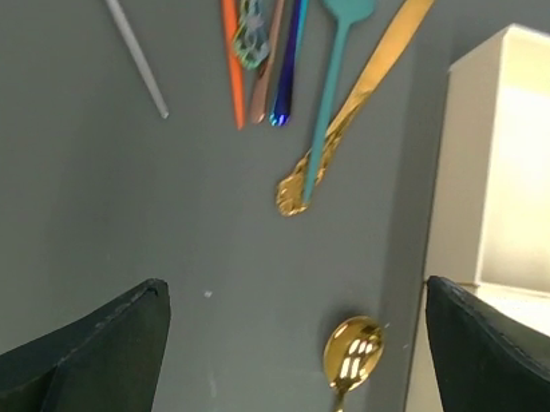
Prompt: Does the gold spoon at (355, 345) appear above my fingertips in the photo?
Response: no

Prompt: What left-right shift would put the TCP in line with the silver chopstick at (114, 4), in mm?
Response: 119 to the left

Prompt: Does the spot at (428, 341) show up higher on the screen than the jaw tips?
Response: no

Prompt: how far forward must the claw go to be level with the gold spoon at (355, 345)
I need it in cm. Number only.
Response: 8.0

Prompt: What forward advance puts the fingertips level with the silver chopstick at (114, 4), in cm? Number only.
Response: 24.5

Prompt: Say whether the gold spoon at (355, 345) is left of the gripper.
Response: no

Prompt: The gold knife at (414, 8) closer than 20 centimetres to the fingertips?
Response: no

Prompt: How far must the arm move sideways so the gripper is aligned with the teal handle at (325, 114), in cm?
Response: 2.1 to the right

